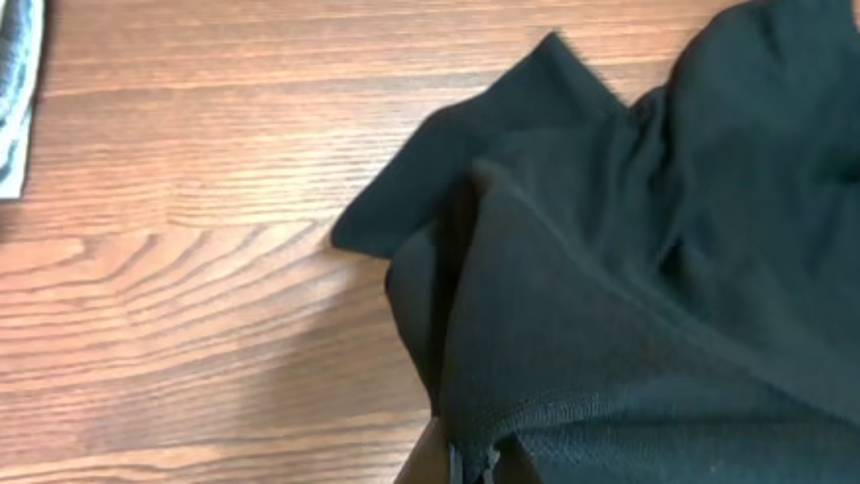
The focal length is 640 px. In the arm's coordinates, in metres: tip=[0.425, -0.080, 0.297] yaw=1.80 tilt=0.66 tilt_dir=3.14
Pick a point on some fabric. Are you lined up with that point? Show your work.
Fabric: pixel (790, 402)
Where the gripper would land, going straight down: (384, 370)
Gap right in the image: about 0.245 m
Gap up in the image: about -0.019 m
Image right, in the arm's axes = (cos(yaw), sin(yaw)) = (cos(1.80), sin(1.80)) = (-0.227, 0.974)
Image up, in the arm's axes = (-sin(yaw), cos(yaw)) = (-0.974, -0.227)
Move = gap right * image right + gap up * image up = 0.245 * (-0.227, 0.974) + (-0.019) * (-0.974, -0.227) = (-0.037, 0.243) m
Target = tip + move = (0.425, -0.080) + (-0.037, 0.243) = (0.388, 0.163) m
Length of the move = sqrt((-0.037)^2 + 0.243^2) = 0.246 m
Lined up (within 0.02 m)? 0.246 >= 0.02, so no
